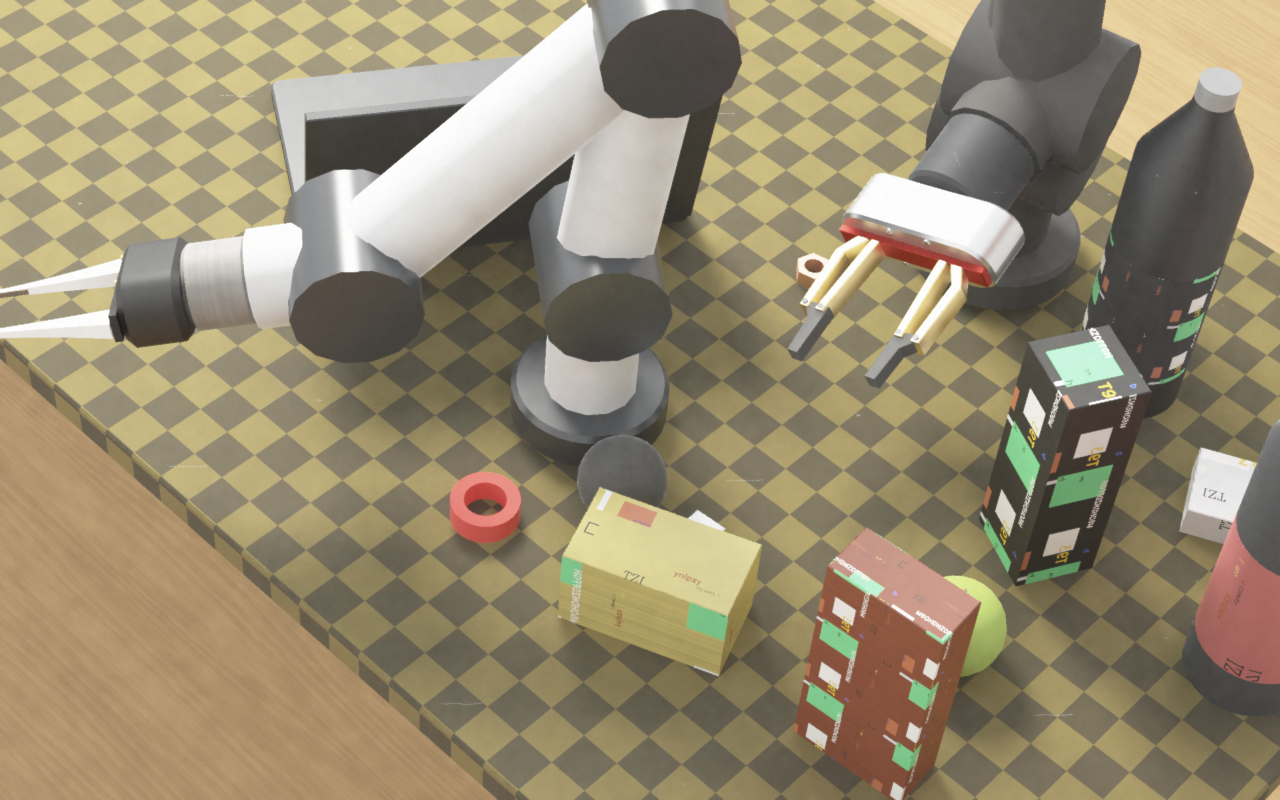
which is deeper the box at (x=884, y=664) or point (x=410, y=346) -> Point (x=410, y=346).
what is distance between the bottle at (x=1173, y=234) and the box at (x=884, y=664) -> 0.42 m.
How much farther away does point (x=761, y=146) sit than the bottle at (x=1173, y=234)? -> 0.33 m.
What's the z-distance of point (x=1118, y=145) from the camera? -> 3.14 m.
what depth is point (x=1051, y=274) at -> 1.95 m.
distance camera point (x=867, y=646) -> 1.55 m.
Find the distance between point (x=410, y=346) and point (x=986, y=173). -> 0.47 m.
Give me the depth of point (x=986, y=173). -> 1.76 m.
